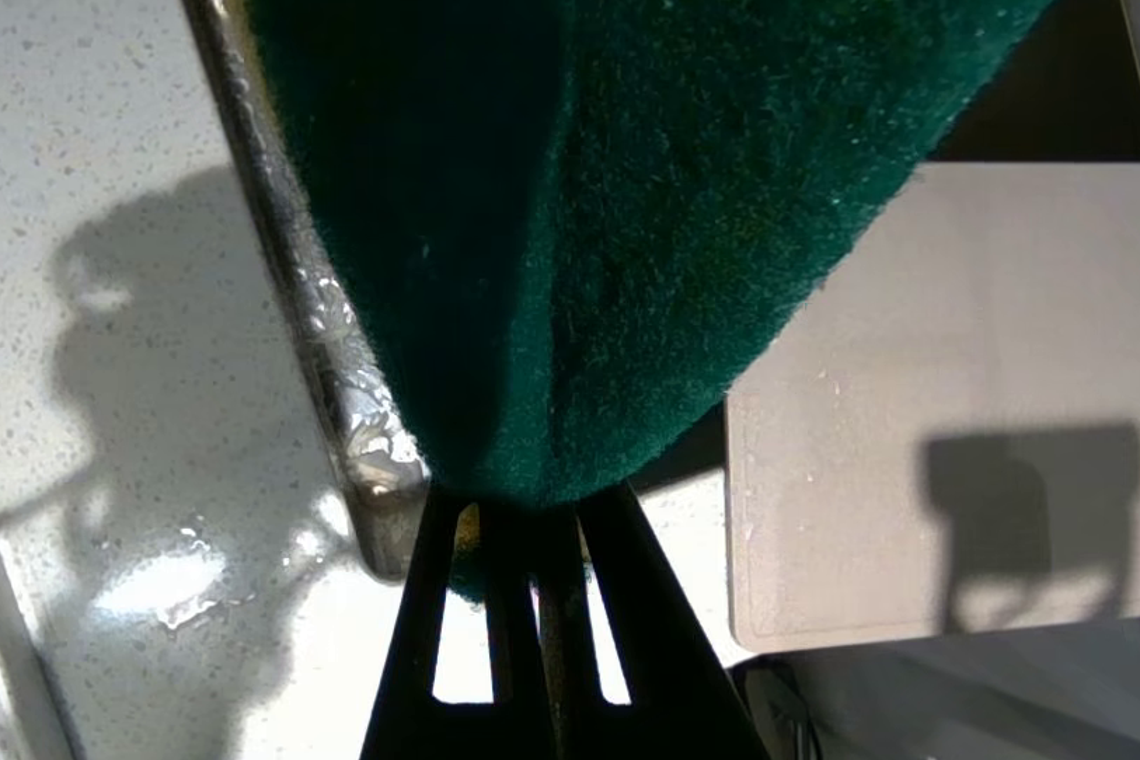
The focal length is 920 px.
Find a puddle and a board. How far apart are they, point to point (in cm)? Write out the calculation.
Puddle: pixel (166, 588), depth ≈ 41.8 cm
Board: pixel (1007, 377), depth ≈ 41.9 cm
Gap in the image plane ≈ 39.8 cm
Depth gap = 41.9 - 41.8 = 0.1 cm
Distance = √(gap in the image plane² + depth gap²) = √(39.8² + 0.1²) = 39.8 cm
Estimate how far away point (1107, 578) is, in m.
0.436
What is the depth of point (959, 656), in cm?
82.9
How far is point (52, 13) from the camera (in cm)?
33.1
